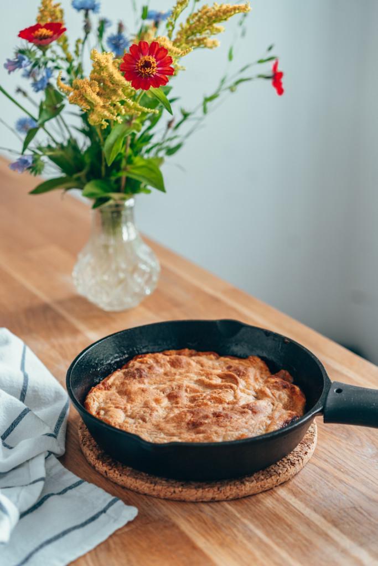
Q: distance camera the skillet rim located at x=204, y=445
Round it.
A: It's 86 centimeters away.
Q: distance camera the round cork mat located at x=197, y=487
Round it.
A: It's 91 centimeters away.
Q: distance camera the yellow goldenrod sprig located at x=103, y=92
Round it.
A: It's 103 centimeters away.
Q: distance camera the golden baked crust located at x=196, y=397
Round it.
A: It's 97 centimeters away.
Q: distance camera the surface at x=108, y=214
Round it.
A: It's 123 centimeters away.
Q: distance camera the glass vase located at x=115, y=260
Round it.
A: It's 125 centimeters away.
